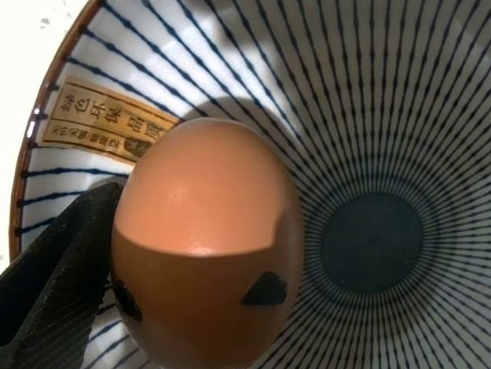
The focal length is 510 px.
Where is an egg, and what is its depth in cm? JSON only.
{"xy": [206, 238], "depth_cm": 9.5}
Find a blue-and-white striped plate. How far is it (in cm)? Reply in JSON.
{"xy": [457, 83], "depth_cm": 13.5}
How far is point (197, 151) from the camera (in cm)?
10.0
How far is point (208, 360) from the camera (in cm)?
10.6
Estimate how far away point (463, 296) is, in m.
0.158
